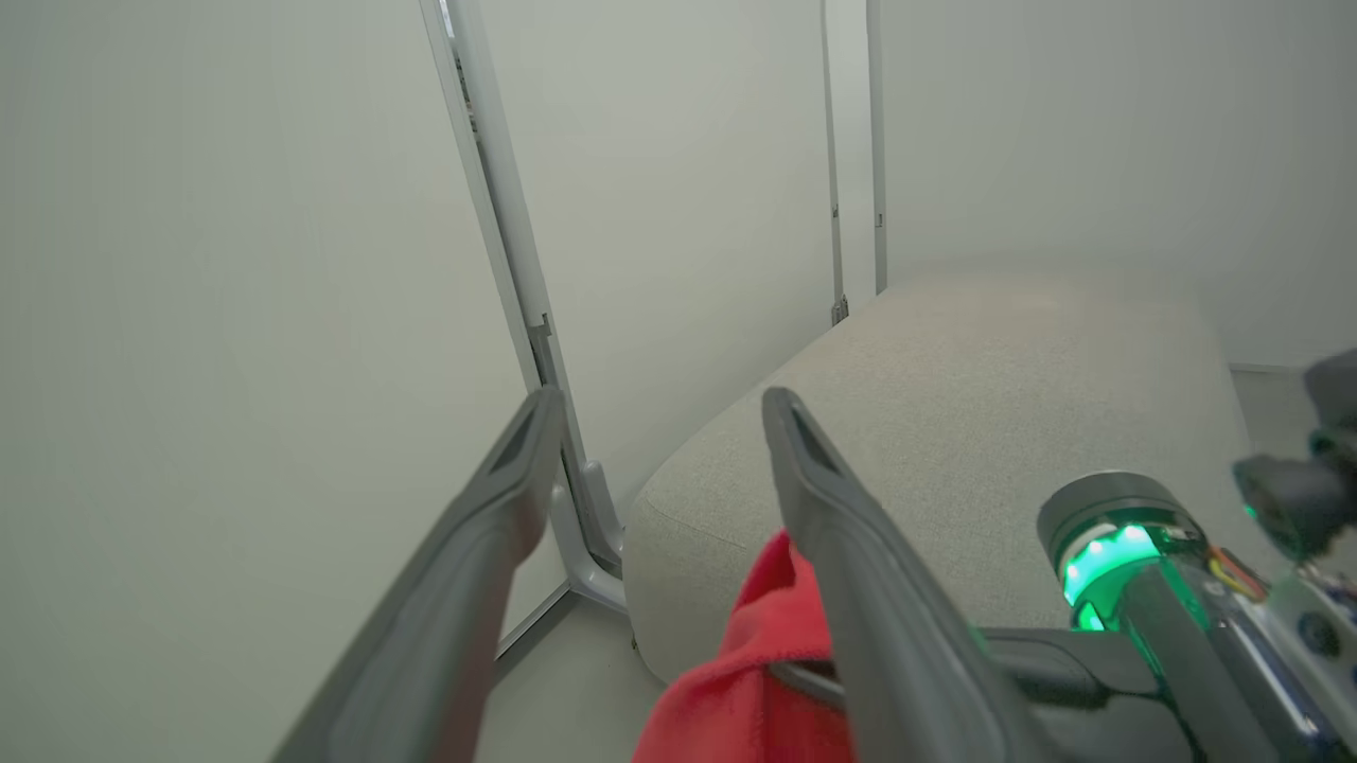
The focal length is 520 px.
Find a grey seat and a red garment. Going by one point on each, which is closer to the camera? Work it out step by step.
Grey seat: pixel (1005, 383), depth: about 60.1 cm
Red garment: pixel (727, 716), depth: about 11.3 cm
Compare the depths: 11.3 < 60.1
Closer to the camera: red garment
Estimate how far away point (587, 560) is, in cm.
85.9
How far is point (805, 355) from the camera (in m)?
0.835
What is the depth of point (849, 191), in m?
1.401
